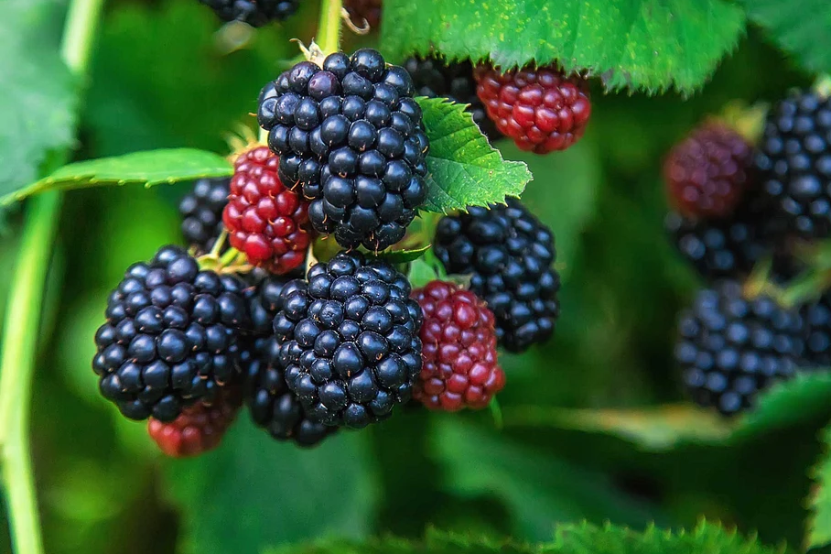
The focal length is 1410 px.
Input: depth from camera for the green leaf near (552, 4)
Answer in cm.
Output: Around 19.9 centimetres.
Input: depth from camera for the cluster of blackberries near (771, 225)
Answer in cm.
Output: Around 24.9 centimetres.
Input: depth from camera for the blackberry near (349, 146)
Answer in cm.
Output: Around 18.0 centimetres.
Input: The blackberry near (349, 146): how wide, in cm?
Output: 2.0 centimetres, roughly.
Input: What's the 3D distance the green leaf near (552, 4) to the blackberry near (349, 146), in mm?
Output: Roughly 39 millimetres.
